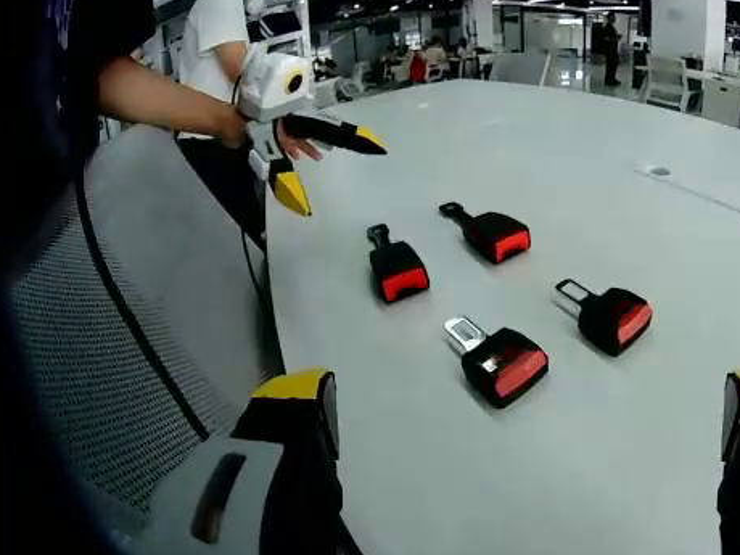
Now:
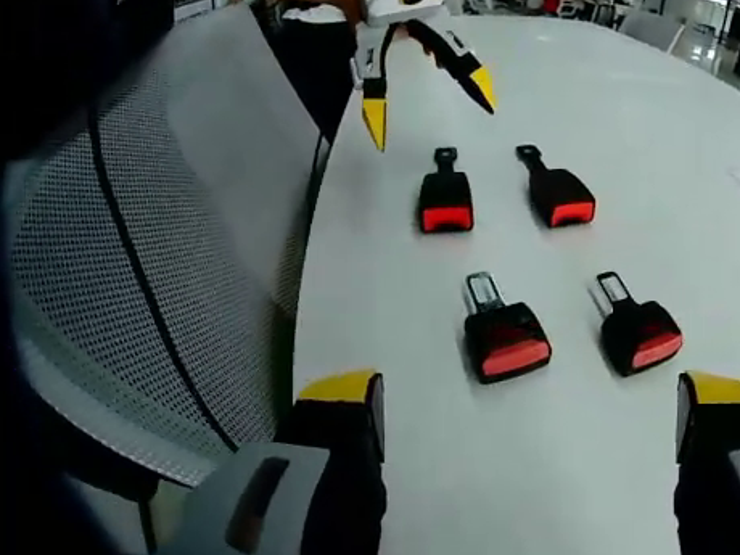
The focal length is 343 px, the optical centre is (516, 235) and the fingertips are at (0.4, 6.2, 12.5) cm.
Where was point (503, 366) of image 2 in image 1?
[513, 383]
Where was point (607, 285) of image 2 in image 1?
[567, 291]
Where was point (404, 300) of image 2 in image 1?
[395, 363]
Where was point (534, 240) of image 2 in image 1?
[486, 278]
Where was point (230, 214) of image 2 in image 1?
[189, 328]
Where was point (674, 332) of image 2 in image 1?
[641, 303]
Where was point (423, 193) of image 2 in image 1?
[375, 268]
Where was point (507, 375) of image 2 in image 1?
[519, 391]
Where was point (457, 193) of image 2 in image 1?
[406, 259]
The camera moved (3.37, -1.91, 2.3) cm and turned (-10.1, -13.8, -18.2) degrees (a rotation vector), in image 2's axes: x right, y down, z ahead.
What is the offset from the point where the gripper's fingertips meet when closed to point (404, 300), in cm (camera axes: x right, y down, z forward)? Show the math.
Match in image 1: (395, 363)
Lens distortion: too large to triangulate
Depth by eye ≈ 25.8 cm
Right of the camera ≈ -8.8 cm
Down from the camera ≈ 5.1 cm
From the fingertips = (right, down, depth) − fingertips = (-8.8, 5.1, 25.8) − (0.4, 6.2, 12.5) = (-9.2, -1.1, 13.3) cm
Between the fingers? no
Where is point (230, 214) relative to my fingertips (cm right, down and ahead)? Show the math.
Match in image 1: (189, 328)
Lens distortion: too large to triangulate
Depth by eye ≈ 21.2 cm
Right of the camera ≈ -23.9 cm
Down from the camera ≈ -1.7 cm
From the fingertips = (right, down, depth) − fingertips = (-23.9, -1.7, 21.2) − (0.4, 6.2, 12.5) = (-24.3, -7.9, 8.7) cm
Between the fingers? no
